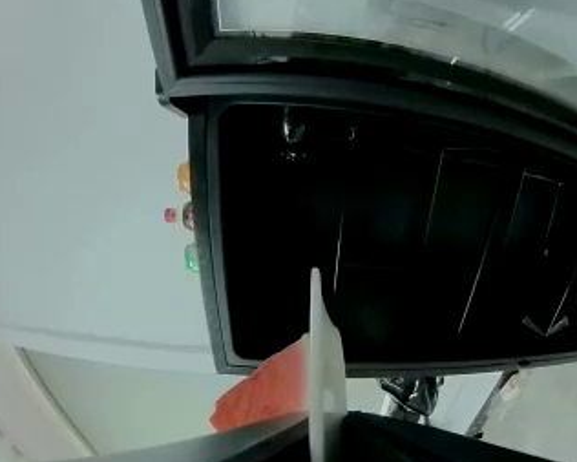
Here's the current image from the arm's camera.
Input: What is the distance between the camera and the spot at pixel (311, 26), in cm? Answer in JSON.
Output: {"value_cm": 19.6}
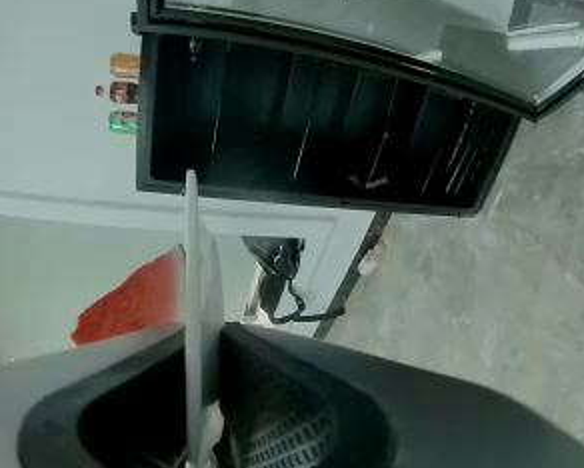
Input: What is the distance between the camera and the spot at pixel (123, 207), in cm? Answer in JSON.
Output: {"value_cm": 103.0}
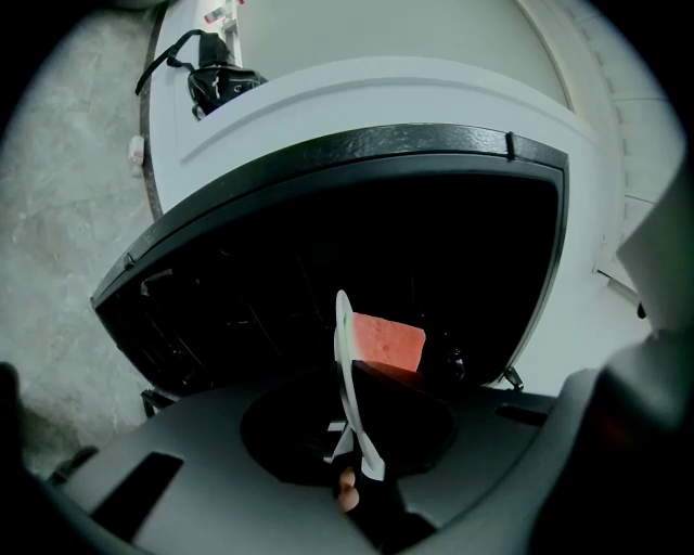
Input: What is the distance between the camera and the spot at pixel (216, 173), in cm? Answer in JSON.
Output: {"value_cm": 38.0}
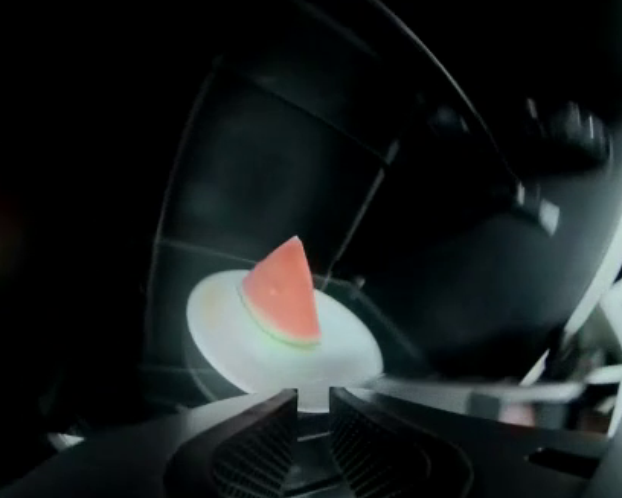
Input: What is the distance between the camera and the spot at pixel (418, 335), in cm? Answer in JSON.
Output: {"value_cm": 29.3}
